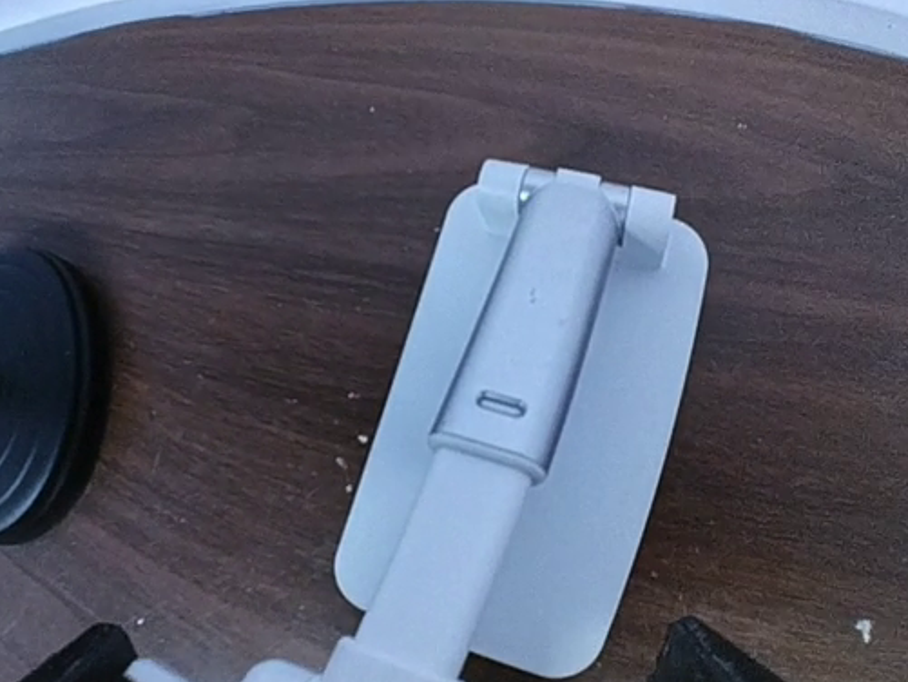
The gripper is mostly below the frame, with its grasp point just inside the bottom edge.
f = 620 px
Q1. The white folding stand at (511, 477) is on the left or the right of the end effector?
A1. Right

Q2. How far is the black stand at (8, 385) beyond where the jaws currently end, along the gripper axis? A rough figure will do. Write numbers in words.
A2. Ten centimetres

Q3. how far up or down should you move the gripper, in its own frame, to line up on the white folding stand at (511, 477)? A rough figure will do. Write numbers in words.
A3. Three centimetres up

